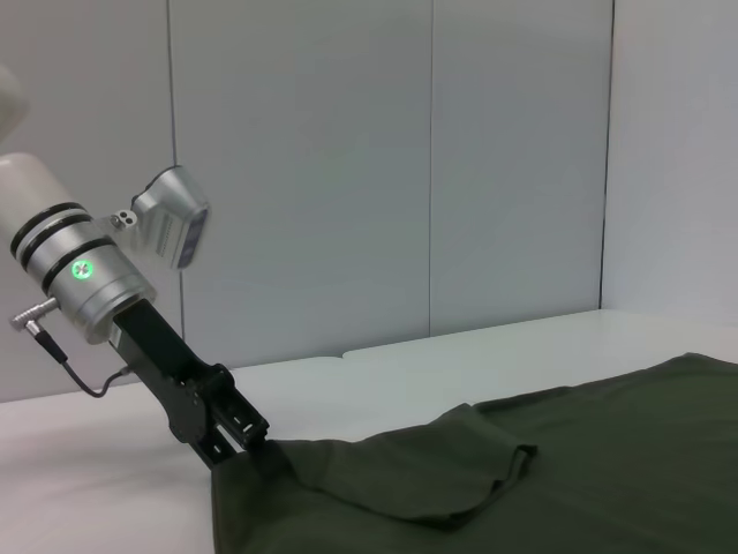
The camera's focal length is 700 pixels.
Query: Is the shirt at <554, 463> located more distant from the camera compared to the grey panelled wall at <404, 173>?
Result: No
